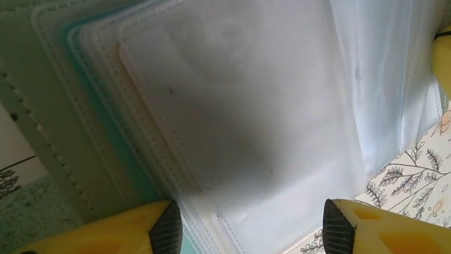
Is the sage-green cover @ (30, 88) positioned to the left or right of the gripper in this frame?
left
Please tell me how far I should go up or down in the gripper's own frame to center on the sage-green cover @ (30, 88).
4.3 centimetres up
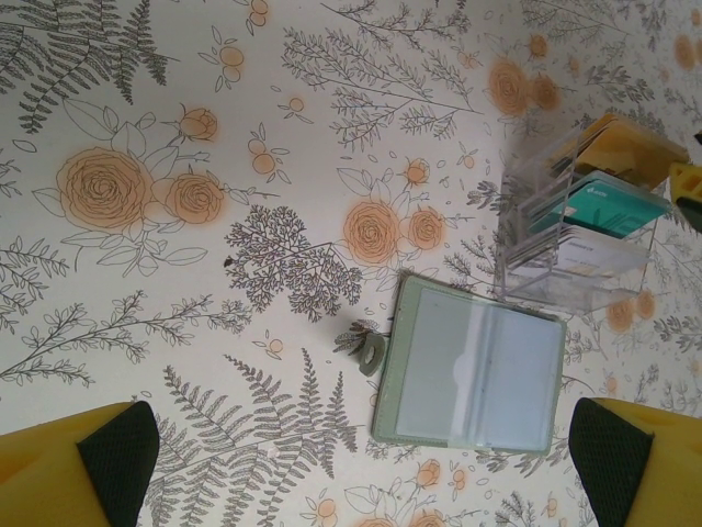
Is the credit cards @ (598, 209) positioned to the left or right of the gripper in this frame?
right
